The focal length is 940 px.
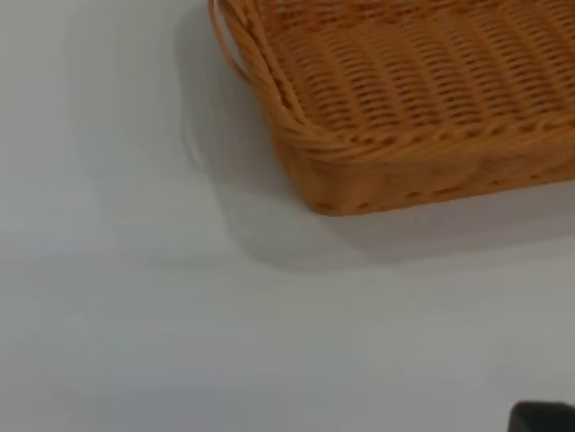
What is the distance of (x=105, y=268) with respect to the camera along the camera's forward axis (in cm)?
44.8

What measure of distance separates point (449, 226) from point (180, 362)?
0.497 feet

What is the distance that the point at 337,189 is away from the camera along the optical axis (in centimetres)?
43.9

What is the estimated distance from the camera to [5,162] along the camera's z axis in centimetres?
47.5

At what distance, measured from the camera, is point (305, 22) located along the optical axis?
1.766 feet

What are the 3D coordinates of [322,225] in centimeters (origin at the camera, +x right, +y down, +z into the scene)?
(1.7, 0.5, 47.0)

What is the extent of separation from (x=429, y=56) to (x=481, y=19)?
0.044 metres

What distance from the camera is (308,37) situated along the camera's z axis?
534 mm

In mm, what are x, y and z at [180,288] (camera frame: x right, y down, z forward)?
(-51, 34, 443)

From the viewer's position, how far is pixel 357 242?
0.465 metres

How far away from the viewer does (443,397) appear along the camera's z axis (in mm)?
427

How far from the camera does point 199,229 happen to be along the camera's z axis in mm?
465

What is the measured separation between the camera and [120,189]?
473mm

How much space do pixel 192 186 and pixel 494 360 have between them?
169 mm

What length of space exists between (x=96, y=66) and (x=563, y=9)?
269 millimetres

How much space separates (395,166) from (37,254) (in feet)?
0.576

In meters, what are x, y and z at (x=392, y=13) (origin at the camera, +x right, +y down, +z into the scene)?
(0.059, -0.115, 0.550)

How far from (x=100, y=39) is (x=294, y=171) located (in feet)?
0.494
